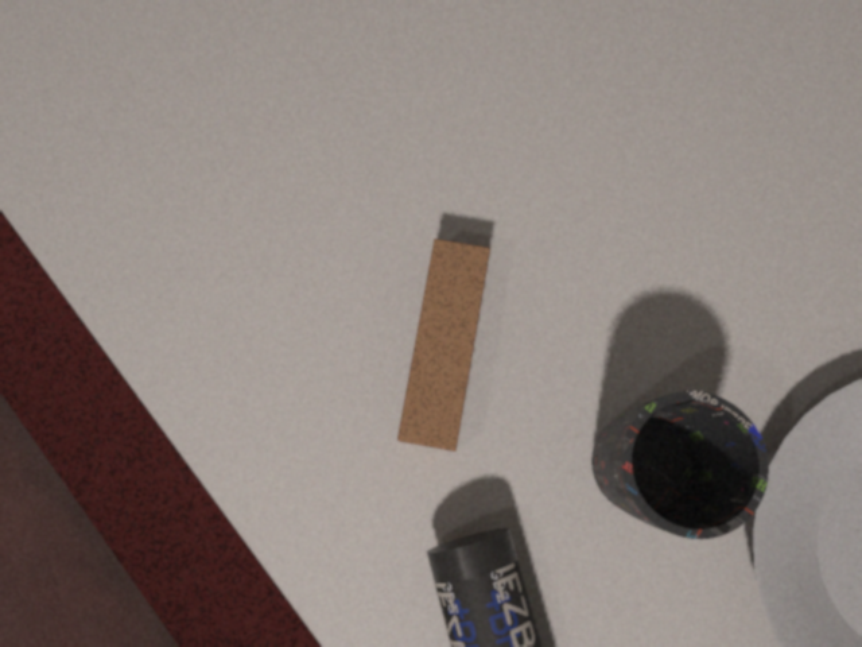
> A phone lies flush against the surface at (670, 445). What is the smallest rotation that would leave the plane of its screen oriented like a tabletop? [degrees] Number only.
0
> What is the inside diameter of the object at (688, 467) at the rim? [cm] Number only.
5.5
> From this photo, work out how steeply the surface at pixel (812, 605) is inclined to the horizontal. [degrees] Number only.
24
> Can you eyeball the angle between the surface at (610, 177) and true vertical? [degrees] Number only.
90
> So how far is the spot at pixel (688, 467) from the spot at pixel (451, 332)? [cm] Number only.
14.5
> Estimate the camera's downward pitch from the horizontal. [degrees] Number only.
80
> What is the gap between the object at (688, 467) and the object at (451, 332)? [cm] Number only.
7.1
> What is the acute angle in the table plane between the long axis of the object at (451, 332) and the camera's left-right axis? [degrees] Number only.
80
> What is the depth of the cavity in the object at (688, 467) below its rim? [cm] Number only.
7.7
